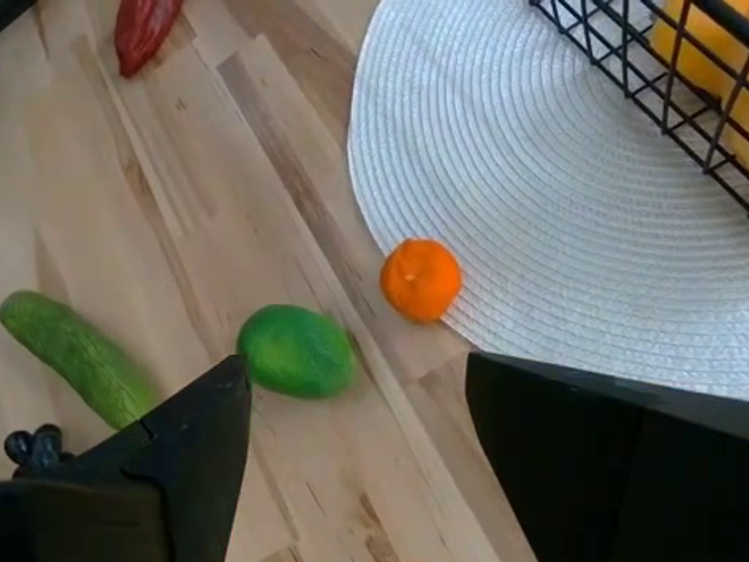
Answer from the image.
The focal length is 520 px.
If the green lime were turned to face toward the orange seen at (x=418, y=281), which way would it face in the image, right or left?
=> right
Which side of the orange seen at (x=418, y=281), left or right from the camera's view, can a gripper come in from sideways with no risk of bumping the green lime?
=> right
